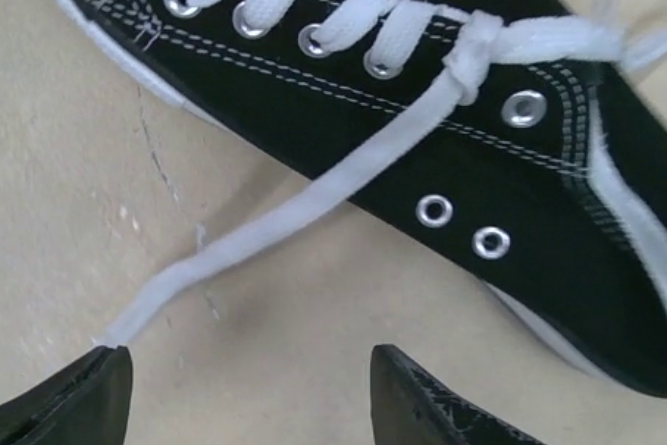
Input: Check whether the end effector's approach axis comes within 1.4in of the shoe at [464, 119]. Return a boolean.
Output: false
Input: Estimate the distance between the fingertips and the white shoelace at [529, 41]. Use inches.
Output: The gap is 3.7in.
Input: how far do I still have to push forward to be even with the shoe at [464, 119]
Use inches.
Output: Approximately 1.8in.
